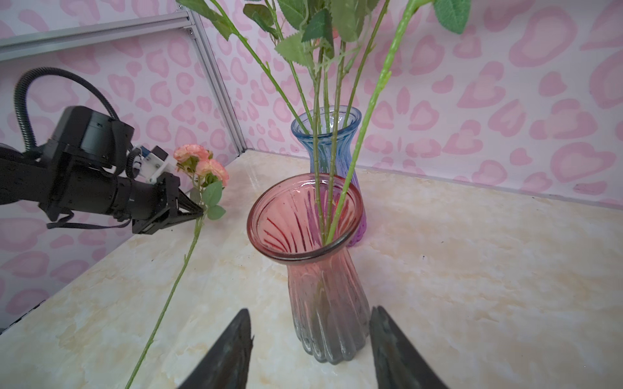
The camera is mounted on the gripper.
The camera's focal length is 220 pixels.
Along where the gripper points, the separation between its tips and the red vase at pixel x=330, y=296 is 8.4 centimeters.
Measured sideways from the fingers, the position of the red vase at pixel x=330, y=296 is 2.2 centimeters to the right.
